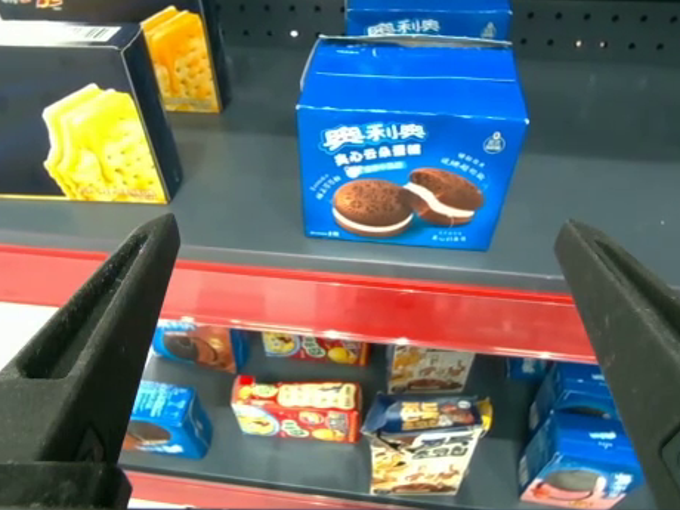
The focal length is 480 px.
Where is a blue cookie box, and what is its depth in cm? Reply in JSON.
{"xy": [407, 108], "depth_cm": 21.5}
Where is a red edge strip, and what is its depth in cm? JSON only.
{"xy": [383, 311], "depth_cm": 26.7}
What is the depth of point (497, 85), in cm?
22.5
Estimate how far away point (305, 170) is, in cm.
24.1
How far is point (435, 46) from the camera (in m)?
0.249
